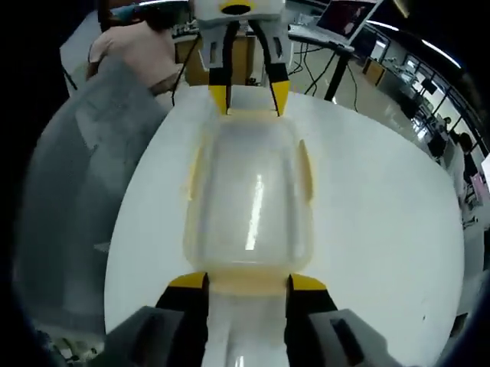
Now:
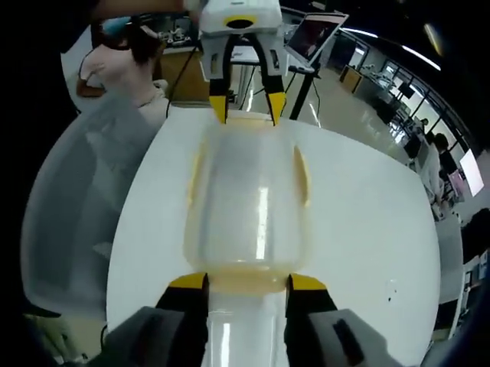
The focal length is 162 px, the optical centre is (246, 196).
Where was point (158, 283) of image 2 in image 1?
hidden
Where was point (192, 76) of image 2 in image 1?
hidden
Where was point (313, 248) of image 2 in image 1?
[367, 272]
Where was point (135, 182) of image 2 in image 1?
[133, 177]
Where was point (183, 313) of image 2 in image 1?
on the gripper
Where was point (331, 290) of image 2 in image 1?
[377, 320]
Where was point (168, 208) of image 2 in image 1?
[174, 215]
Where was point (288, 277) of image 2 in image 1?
on the gripper
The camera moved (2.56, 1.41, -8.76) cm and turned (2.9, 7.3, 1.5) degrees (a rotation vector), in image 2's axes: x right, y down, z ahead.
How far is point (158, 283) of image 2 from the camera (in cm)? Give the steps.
Match in image 1: hidden, so can't triangulate
Estimated depth ≈ 19.3 cm
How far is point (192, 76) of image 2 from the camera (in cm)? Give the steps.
Match in image 1: hidden, so can't triangulate
Estimated depth ≈ 113.6 cm
